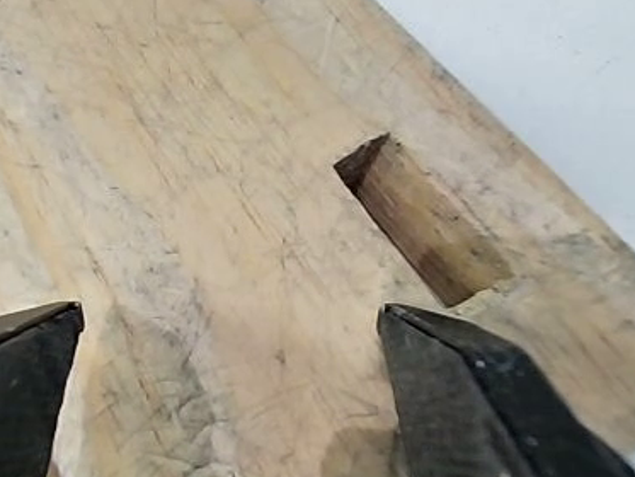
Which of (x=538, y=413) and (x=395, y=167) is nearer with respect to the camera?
(x=538, y=413)

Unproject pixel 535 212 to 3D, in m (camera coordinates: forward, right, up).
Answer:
(0.110, 0.042, 0.005)

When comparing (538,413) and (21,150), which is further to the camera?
(21,150)

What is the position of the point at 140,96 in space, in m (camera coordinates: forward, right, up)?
(0.122, -0.042, 0.034)

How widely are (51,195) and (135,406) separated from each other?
0.053 meters

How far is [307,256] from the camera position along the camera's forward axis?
0.108 meters

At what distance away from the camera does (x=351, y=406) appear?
0.096m

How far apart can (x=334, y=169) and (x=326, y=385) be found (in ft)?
0.156

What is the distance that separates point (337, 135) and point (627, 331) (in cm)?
6.8

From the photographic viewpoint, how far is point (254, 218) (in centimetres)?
11.0

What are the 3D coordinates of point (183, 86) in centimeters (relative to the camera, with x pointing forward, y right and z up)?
(12.4, -3.2, 3.6)

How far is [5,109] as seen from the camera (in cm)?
12.1

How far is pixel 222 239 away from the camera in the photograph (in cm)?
10.9

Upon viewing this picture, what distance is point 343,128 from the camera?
12.0 cm

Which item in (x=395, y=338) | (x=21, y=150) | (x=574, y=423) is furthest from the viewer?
(x=21, y=150)

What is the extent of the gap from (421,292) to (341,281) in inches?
0.62

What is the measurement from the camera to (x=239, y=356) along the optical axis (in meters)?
0.099

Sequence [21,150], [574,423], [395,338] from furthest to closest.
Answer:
[21,150] → [395,338] → [574,423]

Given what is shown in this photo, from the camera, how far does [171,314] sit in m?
0.102

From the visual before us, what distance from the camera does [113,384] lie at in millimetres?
98

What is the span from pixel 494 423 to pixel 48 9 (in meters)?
0.140

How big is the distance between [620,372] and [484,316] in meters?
0.024

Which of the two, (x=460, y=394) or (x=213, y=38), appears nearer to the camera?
(x=460, y=394)
